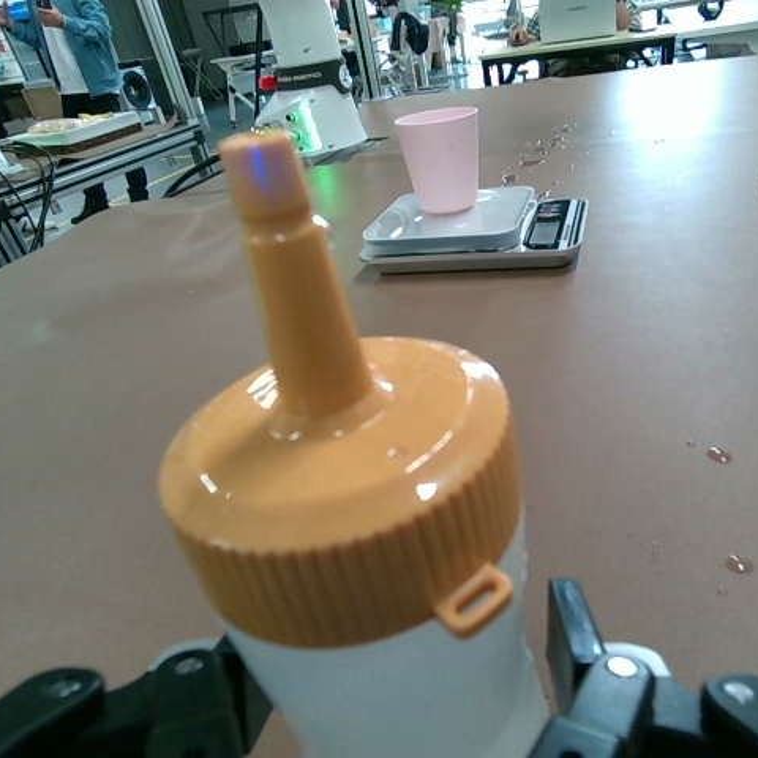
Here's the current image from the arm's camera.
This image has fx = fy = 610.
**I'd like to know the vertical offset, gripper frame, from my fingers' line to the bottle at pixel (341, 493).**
Up: 0.057 metres

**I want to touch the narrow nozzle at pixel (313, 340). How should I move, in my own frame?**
Left: 0.010 metres, up: 0.074 metres, back: 0.077 metres

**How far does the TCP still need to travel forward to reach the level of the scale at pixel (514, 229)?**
Roughly 0.377 metres

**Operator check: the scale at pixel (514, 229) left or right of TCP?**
Right

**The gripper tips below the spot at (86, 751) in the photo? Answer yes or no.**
No

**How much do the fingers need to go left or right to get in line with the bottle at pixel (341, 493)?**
Left: 0.005 metres

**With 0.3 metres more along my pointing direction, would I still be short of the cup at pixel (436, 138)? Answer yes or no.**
Yes

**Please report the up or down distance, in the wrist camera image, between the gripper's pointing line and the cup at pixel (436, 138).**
Up: 0.226 metres

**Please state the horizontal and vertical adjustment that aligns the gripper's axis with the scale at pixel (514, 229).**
Right: 0.055 metres, up: 0.147 metres

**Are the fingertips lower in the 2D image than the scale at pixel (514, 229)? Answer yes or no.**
Yes

